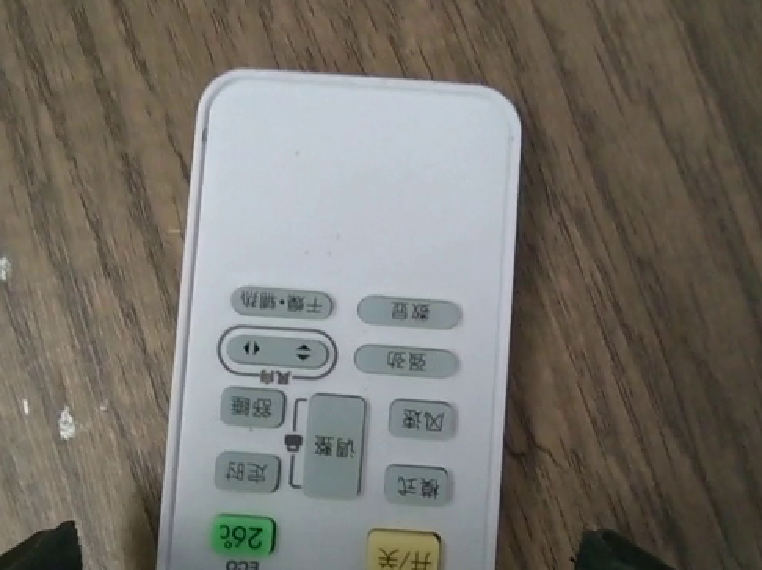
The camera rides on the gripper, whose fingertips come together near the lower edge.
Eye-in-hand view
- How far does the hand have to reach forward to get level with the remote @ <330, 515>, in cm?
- ~0.8cm
